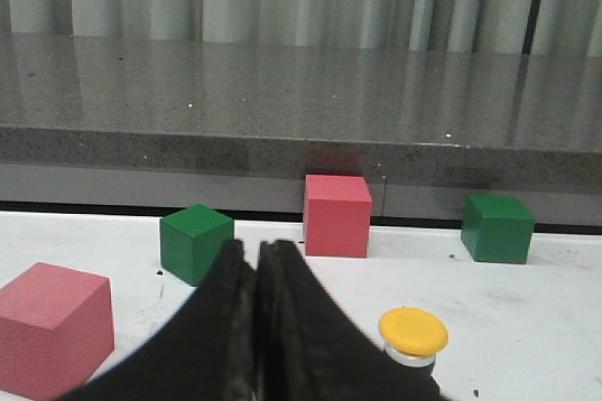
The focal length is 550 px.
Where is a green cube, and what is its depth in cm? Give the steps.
Pixel: (499, 224)
Endpoints: (495, 261), (499, 196)
Apparent span = sqrt((499 - 495)^2 + (261 - 196)^2) = 65 px
Real span ≈ 6.4 cm
Distance from the camera = focal length * real span / apparent span = 550 * 6.4 / 65 = 54.2 cm
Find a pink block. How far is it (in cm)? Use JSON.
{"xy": [45, 327], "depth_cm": 32.6}
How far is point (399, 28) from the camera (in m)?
1.17
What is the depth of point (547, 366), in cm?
39.5
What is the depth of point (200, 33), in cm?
120.0
